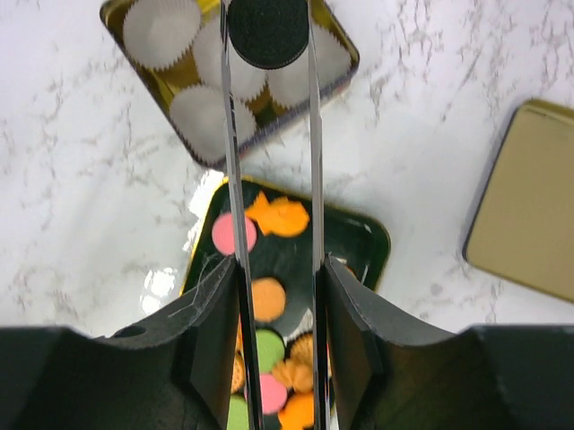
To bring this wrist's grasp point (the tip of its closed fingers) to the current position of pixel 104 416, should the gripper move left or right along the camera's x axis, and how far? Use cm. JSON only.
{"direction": "left", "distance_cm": 1.9}

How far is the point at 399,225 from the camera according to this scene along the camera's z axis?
0.357 meters

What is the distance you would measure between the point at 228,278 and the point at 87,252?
31.8 cm

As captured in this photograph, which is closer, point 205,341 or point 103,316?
point 205,341

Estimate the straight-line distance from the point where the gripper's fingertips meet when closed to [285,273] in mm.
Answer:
214

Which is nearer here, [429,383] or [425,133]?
[429,383]

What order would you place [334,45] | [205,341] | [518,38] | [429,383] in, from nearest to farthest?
[429,383], [205,341], [334,45], [518,38]

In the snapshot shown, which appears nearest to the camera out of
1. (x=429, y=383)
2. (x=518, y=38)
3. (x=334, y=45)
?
(x=429, y=383)

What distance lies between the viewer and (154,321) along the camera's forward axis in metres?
0.083

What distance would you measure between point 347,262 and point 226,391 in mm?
272

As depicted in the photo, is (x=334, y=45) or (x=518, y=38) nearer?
(x=334, y=45)

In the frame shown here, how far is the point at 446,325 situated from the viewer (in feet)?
1.188

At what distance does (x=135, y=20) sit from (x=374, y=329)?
362 millimetres

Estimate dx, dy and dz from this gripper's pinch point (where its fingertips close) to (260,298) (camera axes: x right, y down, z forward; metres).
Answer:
(-0.023, 0.061, 0.197)

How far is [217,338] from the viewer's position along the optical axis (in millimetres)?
85

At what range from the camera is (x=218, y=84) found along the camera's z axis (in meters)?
0.322

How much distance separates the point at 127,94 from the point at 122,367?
37.3 cm

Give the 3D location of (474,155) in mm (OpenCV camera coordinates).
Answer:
(191, -61, 351)

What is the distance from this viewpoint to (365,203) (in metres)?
0.357

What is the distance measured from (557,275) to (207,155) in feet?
1.209

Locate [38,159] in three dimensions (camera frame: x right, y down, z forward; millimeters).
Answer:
(-259, -60, 364)

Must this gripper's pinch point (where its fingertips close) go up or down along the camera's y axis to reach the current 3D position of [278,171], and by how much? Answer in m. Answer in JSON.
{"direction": "up", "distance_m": 0.066}

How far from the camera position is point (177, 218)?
0.364 meters

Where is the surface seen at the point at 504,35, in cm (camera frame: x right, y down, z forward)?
(21.7, -17.9, 34.3)

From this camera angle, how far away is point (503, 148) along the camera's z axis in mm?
336

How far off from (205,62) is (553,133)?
1.138 feet

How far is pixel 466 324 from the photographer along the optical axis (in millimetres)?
362
